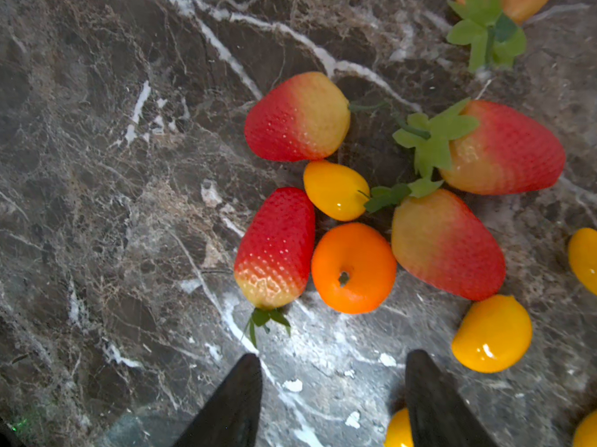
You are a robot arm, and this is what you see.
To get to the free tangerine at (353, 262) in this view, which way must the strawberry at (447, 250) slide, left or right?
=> left
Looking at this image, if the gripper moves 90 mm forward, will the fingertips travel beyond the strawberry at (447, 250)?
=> yep
